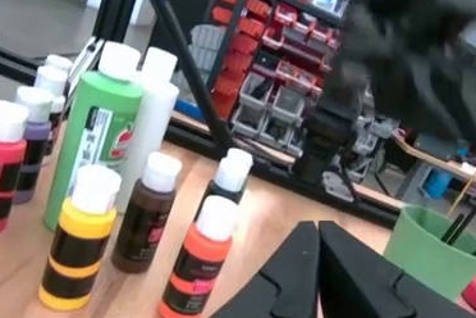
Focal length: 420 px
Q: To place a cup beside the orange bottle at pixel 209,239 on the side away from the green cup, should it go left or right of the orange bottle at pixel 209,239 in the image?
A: left
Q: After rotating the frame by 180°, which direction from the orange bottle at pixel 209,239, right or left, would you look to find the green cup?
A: left
